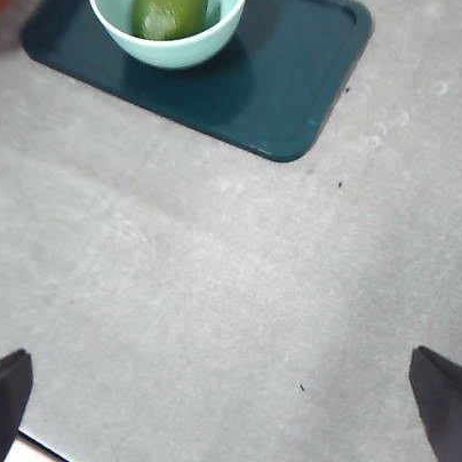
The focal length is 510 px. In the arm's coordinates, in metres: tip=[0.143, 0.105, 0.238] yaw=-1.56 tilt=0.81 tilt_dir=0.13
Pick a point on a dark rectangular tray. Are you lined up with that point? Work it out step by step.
Dark rectangular tray: at (292, 71)
Where the gripper would land, going straight down: (264, 436)
Gap right in the picture ≈ 0.031 m
Gap up in the picture ≈ 0.279 m
Picture right, in the arm's axes = (cos(yaw), sin(yaw)) = (cos(-1.56), sin(-1.56)) = (0.011, -1.000)
Picture up, in the arm's axes = (-sin(yaw), cos(yaw)) = (1.000, 0.011)
Move = gap right * picture right + gap up * picture up = 0.031 * (0.011, -1.000) + 0.279 * (1.000, 0.011) = (0.279, -0.028) m
New position = tip + move = (0.143, 0.105) + (0.279, -0.028) = (0.422, 0.077) m
Length of the move = sqrt(0.279^2 + (-0.028)^2) = 0.280 m
Lined up (within 0.02 m)? 0.280 >= 0.02, so no
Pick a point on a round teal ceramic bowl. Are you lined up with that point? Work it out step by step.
Round teal ceramic bowl: at (170, 54)
Where the gripper would land, going straight down: (264, 436)
Gap right in the picture ≈ -0.058 m
Gap up in the picture ≈ 0.259 m
Picture right, in the arm's axes = (cos(yaw), sin(yaw)) = (cos(-1.56), sin(-1.56)) = (0.011, -1.000)
Picture up, in the arm's axes = (-sin(yaw), cos(yaw)) = (1.000, 0.011)
Move = gap right * picture right + gap up * picture up = -0.058 * (0.011, -1.000) + 0.259 * (1.000, 0.011) = (0.258, 0.061) m
New position = tip + move = (0.143, 0.105) + (0.258, 0.061) = (0.401, 0.166) m
Length of the move = sqrt(0.258^2 + 0.061^2) = 0.265 m
Lined up (within 0.02 m)? 0.265 >= 0.02, so no
